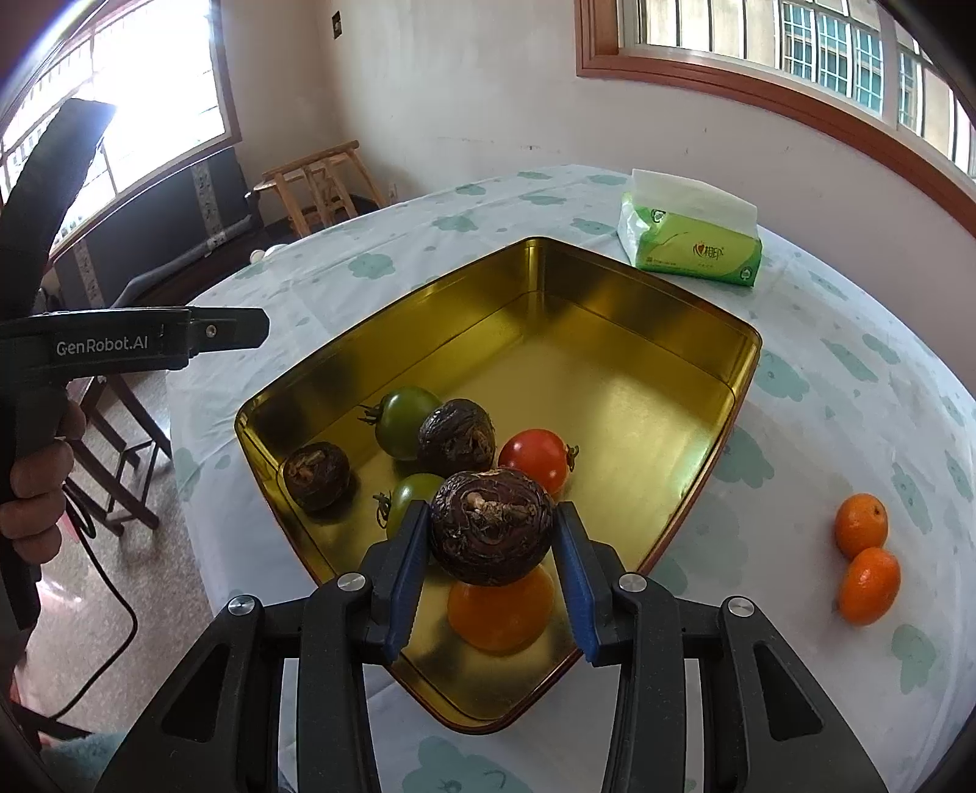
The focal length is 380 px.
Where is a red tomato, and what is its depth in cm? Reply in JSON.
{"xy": [537, 461], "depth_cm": 15.6}
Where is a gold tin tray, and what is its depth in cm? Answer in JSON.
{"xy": [647, 287], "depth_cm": 21.5}
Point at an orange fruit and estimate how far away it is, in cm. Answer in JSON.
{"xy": [502, 610], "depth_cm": 11.5}
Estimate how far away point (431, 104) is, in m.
1.151
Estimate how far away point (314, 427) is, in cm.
19.9
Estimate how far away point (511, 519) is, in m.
0.104
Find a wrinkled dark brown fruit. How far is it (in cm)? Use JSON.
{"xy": [491, 526], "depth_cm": 10.3}
